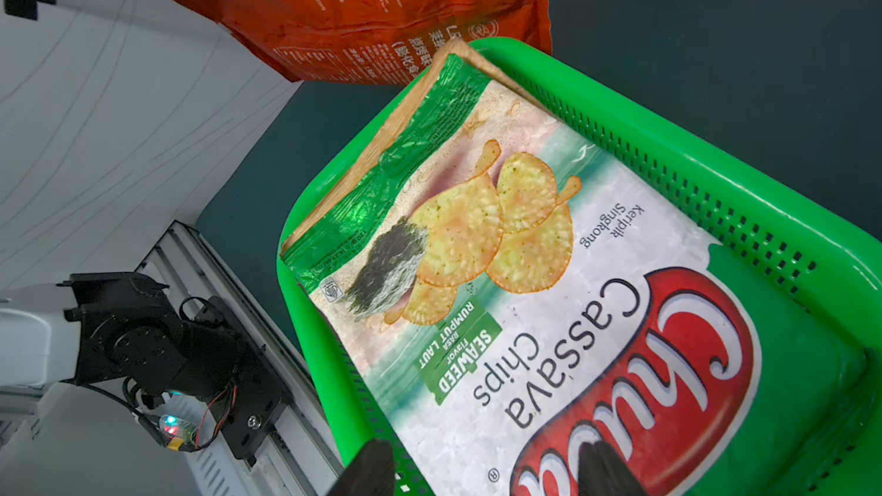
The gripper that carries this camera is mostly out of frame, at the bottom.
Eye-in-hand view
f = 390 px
Measured sideways from the fingers, the position of the green-white seaweed Cassava Chips bag at <541, 313> is 0.033 meters to the right.
The distance between the lens and the green-white seaweed Cassava Chips bag at <541, 313> is 0.210 meters.
With respect to the gripper tips, the lateral displacement of the basket at <822, 259> is 0.167 meters to the right.
